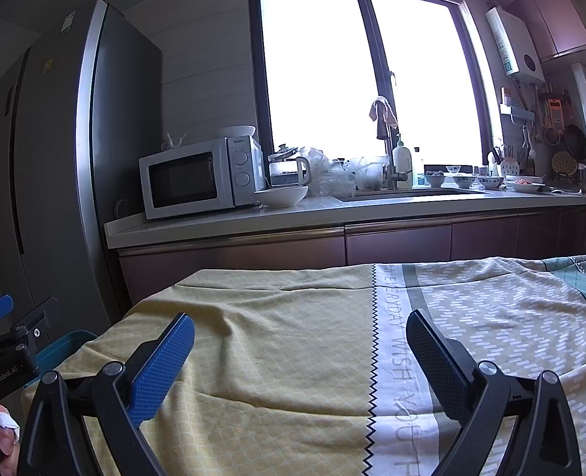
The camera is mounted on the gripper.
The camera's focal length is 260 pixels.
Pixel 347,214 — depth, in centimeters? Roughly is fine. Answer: Approximately 68 centimeters.
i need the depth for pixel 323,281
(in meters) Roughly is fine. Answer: I'd say 0.41 meters.
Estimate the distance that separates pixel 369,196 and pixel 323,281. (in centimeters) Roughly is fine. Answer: ~77 centimeters
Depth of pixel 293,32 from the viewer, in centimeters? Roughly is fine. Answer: 114 centimeters, roughly.
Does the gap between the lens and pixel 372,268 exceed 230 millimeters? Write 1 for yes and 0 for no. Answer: 1
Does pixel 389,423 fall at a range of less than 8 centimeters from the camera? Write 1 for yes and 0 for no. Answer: 0
